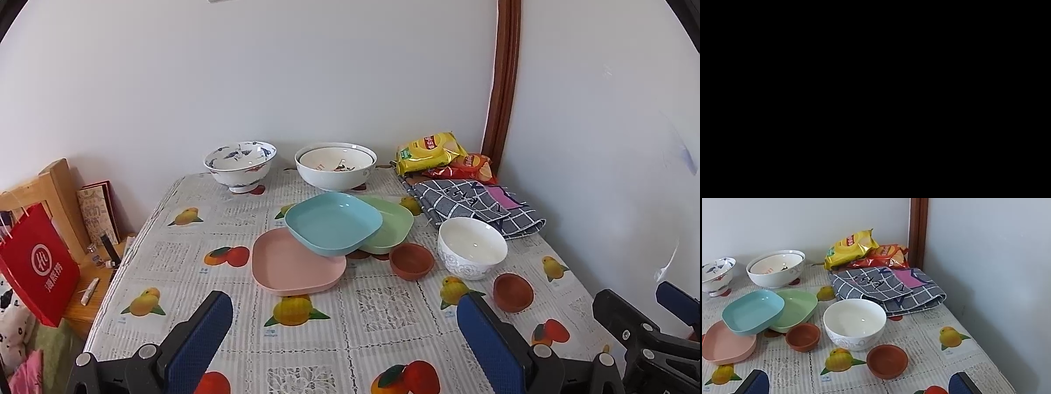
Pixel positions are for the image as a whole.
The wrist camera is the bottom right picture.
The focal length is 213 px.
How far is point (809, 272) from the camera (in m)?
0.694
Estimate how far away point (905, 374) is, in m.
0.368
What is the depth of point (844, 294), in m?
0.502
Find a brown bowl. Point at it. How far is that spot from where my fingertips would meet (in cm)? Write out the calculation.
Where the fingertips would meet: pixel (860, 371), depth ~ 12.9 cm
Brown bowl: pixel (887, 361), depth ~ 37.1 cm
Forward = object depth - fingertip depth = 37.1 - 12.9 = 24.2 cm
Right of the fingertips ~ 4.9 cm
Down from the fingertips ~ 5.2 cm
Straight-line distance = sqrt(forward**2 + right**2 + down**2) = sqrt(24.2**2 + 4.9**2 + 5.2**2) = 25.2 cm
